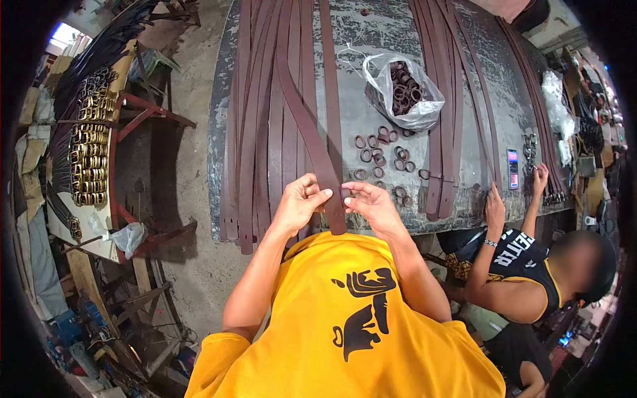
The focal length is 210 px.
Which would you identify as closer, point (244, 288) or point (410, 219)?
point (244, 288)

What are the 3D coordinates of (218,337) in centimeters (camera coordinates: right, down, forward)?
(-16.1, 20.9, 23.4)

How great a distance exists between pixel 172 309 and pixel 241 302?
163.4cm

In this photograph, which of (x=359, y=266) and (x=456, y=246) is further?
(x=456, y=246)

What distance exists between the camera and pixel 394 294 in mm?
259

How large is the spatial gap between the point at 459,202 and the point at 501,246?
0.257 meters

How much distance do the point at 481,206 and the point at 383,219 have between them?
0.475 m

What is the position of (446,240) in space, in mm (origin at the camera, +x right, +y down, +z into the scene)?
(503, 156, 709)

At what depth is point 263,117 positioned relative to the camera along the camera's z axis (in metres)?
0.481

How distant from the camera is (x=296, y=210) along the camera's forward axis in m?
0.330

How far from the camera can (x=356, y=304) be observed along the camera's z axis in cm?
25.4

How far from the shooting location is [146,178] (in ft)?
3.895

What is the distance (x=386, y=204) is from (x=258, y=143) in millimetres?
342

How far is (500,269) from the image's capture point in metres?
0.426

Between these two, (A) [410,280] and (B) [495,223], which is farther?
(B) [495,223]

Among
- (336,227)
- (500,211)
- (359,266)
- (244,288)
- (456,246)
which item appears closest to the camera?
(244,288)

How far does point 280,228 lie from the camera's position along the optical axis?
1.054ft

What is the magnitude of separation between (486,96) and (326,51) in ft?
1.945

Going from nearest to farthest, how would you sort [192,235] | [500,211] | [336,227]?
[336,227], [500,211], [192,235]

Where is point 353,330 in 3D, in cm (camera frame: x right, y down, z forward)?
(3.8, 15.5, 21.2)

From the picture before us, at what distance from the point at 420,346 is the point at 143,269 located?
1.808 m

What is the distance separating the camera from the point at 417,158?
1.717 feet

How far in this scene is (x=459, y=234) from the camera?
646 mm
